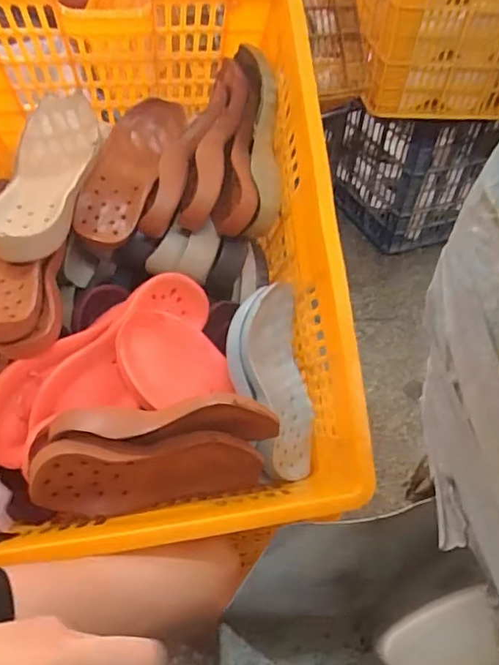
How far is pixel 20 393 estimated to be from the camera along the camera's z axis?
66.4 centimetres

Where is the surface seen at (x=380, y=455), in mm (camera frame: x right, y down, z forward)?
(288, 271, 1161)

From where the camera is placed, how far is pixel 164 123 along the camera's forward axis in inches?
32.08

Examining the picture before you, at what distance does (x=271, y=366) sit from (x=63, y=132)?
1.498 ft

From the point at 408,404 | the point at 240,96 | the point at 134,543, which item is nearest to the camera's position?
the point at 134,543

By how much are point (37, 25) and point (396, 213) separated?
1.119m

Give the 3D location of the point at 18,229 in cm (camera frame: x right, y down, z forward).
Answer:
(-28.3, -12.6, 66.3)

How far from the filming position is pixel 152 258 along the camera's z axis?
78.7cm

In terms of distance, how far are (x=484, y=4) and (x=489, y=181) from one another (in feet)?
3.729

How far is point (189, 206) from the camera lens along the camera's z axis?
2.416ft

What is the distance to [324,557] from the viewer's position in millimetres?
478

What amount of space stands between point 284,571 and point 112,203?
1.782 feet

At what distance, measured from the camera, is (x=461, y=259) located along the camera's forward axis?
214 mm

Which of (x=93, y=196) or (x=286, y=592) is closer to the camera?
(x=286, y=592)

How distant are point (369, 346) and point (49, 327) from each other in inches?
37.34

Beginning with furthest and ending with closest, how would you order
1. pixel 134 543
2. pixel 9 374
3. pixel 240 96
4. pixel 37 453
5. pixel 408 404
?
pixel 408 404
pixel 240 96
pixel 9 374
pixel 37 453
pixel 134 543

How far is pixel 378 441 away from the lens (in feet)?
3.916

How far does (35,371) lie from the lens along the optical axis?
67.2cm

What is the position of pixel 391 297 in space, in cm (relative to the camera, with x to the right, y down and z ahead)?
(40.7, -9.9, 153.0)

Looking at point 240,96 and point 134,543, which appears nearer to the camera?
point 134,543

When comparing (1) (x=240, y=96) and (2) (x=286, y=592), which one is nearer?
(2) (x=286, y=592)

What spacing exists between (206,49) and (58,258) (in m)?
0.377

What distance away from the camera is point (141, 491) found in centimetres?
62.2
